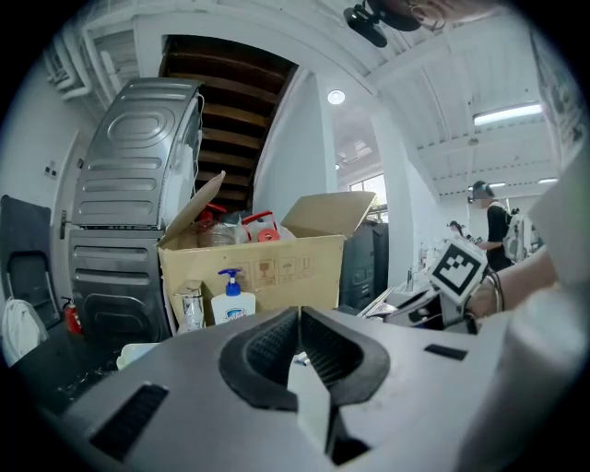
[request] Give me the depth of the pump bottle seen at [232, 300].
[reply] About 0.249m.
[request] Please tell me the depth of the point at [171, 253] as seen from the camera.
[reply] About 0.240m.
[request] Which has the larger distance to the camera, the cardboard box seen at [268, 268] or the point at [196, 178]?
[reply] The point at [196, 178].
[request] depth of the point at [392, 122]
[reply] About 1.067m.
[request] What is the depth value of the point at [221, 298]?
[reply] About 0.245m.
[request] How far back from the lens is the point at [352, 285]?
[reply] About 0.996m.
